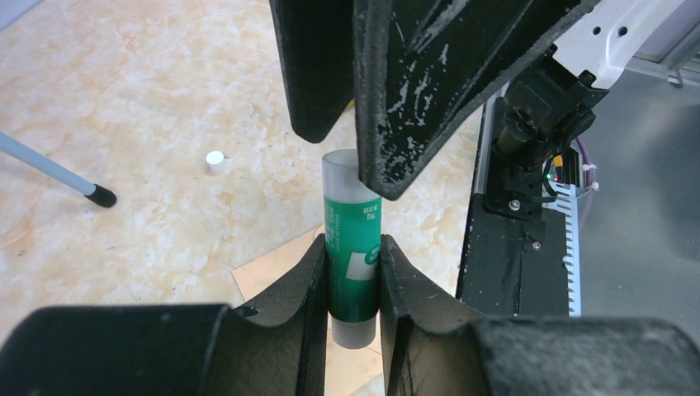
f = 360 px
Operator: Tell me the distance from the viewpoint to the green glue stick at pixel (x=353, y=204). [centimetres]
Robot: 11.0 cm
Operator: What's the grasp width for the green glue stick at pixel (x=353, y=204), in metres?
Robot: 0.018 m
